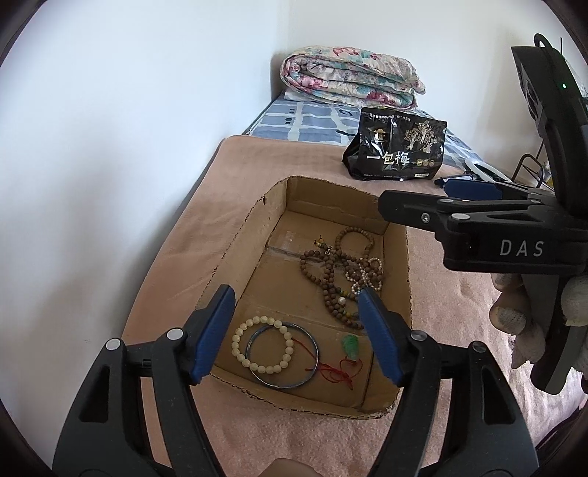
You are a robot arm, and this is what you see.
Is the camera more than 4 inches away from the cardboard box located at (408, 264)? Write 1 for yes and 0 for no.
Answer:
1
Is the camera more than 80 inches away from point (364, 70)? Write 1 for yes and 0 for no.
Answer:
0
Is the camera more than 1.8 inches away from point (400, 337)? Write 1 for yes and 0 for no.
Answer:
1
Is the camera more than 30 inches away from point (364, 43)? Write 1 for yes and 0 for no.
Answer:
1
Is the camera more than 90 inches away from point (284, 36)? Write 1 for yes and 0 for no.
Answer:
0
